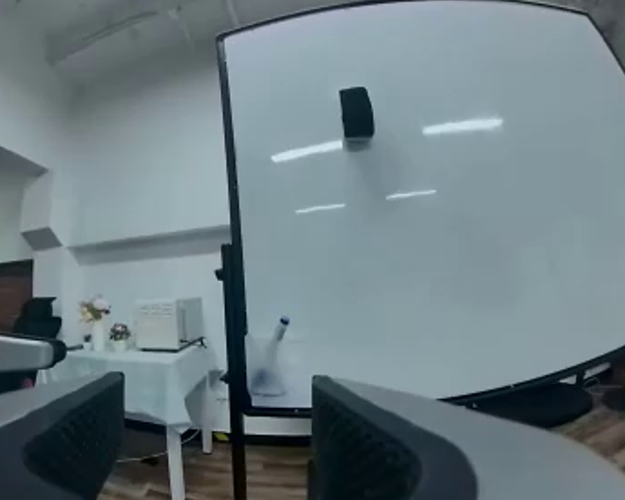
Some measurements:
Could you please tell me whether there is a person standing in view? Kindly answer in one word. No
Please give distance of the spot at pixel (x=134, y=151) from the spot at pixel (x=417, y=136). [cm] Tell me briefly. approx 204.9 centimeters
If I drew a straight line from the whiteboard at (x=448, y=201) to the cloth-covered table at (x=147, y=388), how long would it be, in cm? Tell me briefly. My estimate is 130.5 centimeters.
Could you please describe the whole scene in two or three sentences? A large whiteboard with a black frame fills much of an indoor room, with a dark block-shaped item on its surface and a marker near its lower left corner. To the left, a table with a pale cloth holds flowers and a white box-shaped appliance, against pale walls. Two dark, textured gripper fingers reach in from the bottom of the view, above a wood-look floor.
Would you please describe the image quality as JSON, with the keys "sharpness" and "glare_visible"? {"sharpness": "slightly soft", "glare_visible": true}
